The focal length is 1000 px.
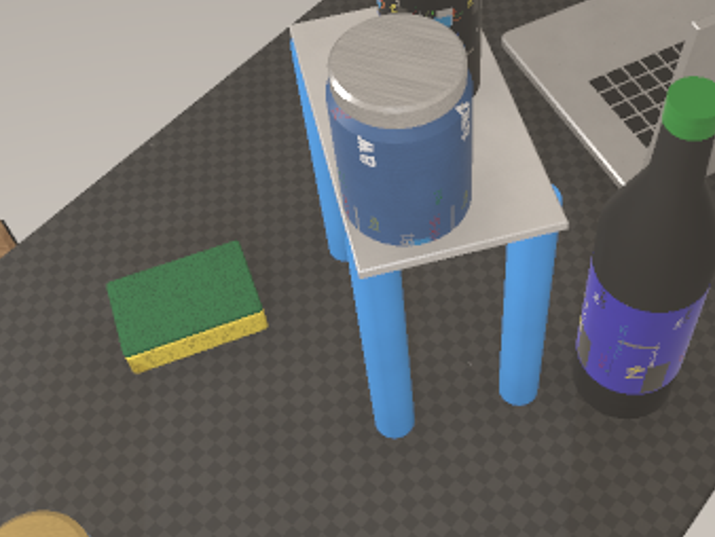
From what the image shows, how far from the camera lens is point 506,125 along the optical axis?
595 millimetres

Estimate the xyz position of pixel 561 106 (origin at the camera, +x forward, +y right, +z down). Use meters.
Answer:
(0.893, 0.185, -0.147)

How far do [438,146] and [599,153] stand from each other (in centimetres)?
41.6

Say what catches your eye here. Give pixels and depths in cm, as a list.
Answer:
- bottle (652, 263): 57.5 cm
- sponge (185, 307): 78.3 cm
- jar (402, 127): 47.0 cm

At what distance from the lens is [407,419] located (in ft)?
2.376

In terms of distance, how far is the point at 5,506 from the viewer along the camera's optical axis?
74.0 centimetres

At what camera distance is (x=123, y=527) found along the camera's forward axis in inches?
28.45

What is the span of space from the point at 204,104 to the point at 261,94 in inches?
2.14

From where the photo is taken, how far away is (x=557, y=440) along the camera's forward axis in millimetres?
728

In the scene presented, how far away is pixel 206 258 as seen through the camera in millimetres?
807

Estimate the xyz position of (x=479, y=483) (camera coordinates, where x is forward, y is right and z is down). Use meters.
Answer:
(0.716, 0.087, 0.153)

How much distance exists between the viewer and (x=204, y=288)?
0.792 meters

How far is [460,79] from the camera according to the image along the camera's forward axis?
1.539 ft
